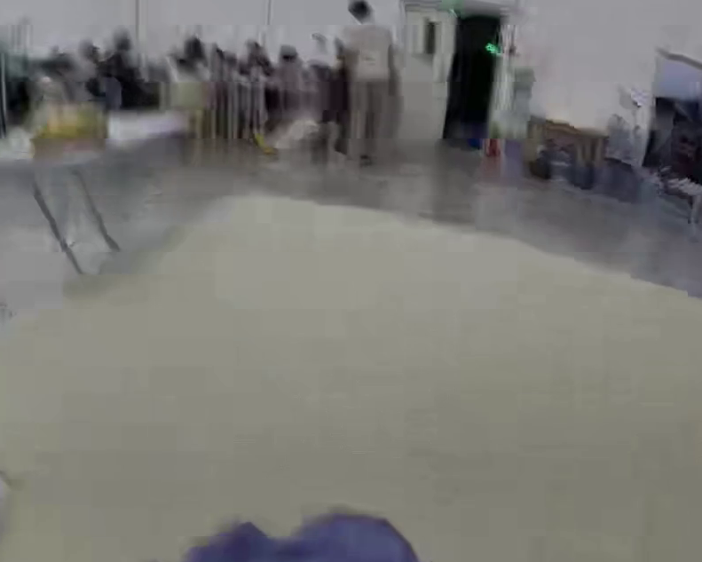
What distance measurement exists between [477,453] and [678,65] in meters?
6.962

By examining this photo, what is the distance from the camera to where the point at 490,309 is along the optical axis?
0.896m

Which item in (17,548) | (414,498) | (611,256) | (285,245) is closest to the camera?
(17,548)

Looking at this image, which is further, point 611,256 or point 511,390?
point 611,256

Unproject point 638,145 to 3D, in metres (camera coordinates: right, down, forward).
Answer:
(3.511, -1.761, 5.525)

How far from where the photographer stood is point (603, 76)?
18.726ft

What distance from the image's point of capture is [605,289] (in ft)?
3.672

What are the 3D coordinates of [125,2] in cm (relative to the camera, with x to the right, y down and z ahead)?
(-349.7, -477.2, 709.1)

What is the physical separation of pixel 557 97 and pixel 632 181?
4.667ft

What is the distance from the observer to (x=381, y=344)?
0.733 metres

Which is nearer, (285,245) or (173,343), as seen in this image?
(173,343)

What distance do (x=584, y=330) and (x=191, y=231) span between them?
818 mm

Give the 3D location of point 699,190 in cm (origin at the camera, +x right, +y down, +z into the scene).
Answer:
(479.3, -142.0, 595.1)

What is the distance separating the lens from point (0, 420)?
1.518 feet

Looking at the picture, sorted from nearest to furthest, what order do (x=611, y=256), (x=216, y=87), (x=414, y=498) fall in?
(x=414, y=498)
(x=611, y=256)
(x=216, y=87)

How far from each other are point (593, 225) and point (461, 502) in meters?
3.842

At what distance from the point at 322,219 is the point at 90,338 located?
2.280ft

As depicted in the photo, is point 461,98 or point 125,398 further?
point 461,98

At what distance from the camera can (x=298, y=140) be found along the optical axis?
480.4 centimetres

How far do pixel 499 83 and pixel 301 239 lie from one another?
6.112 metres

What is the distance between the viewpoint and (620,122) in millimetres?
5650

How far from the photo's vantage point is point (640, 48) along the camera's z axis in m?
5.415

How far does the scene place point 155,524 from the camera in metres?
0.393
